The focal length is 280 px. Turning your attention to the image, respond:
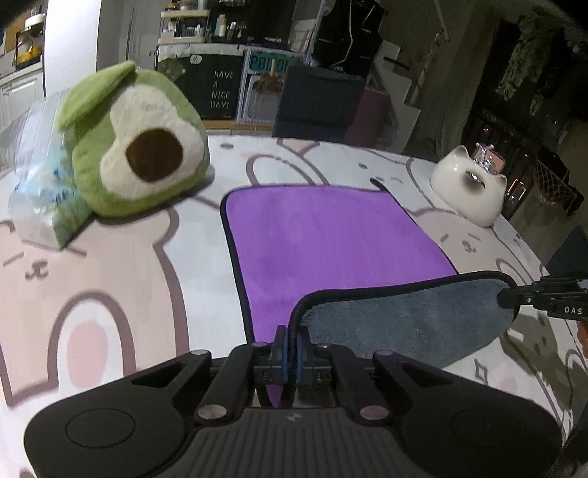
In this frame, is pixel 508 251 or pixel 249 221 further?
pixel 508 251

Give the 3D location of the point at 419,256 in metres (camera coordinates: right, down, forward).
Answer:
(0.168, -0.017, 0.338)

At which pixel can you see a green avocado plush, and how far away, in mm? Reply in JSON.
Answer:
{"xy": [136, 147], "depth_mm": 234}

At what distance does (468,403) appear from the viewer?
0.184 ft

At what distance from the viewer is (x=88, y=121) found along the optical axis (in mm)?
194

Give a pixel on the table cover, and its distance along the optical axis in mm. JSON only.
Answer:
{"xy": [110, 294], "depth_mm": 211}

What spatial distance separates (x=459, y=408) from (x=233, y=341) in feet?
0.611

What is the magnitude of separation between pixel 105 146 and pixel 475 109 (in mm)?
3258

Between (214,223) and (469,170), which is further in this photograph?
(469,170)

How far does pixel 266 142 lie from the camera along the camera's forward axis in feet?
1.554

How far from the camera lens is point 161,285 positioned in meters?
0.232

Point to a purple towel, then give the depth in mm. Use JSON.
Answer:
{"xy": [323, 239], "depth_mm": 316}

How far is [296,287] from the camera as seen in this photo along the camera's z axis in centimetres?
26.0

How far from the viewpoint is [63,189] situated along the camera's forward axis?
0.663 feet

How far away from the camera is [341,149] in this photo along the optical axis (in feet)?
1.746

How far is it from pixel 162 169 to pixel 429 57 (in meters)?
2.483

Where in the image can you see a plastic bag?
(40, 195)

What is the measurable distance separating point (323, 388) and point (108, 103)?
0.317 meters

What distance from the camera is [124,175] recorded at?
9.16 inches

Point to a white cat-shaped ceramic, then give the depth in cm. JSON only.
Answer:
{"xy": [470, 187], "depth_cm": 44.1}

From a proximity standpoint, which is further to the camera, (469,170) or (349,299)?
(469,170)

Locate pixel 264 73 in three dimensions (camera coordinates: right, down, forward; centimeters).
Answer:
(-19.5, -133.2, 152.0)
